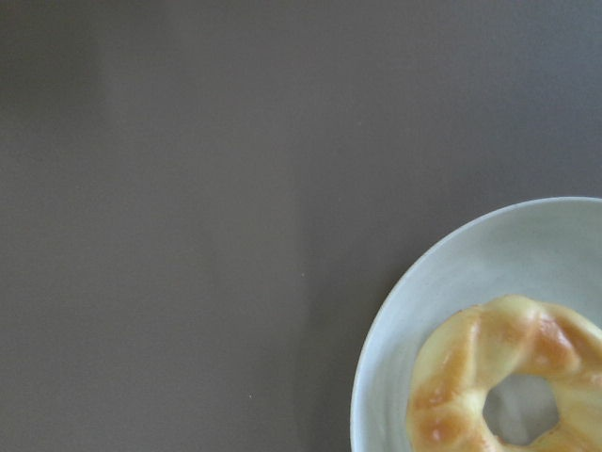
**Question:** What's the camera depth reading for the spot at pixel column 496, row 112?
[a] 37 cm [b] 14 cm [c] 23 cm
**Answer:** c

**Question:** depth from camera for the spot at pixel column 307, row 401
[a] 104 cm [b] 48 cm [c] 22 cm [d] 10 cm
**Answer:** c

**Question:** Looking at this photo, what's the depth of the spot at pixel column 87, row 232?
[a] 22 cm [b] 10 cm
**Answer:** a

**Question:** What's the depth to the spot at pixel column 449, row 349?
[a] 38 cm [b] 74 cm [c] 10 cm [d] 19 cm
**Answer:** d

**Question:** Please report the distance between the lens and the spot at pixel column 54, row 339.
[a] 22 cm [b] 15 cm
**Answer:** a

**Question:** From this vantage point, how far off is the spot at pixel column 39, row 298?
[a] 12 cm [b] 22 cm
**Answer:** b

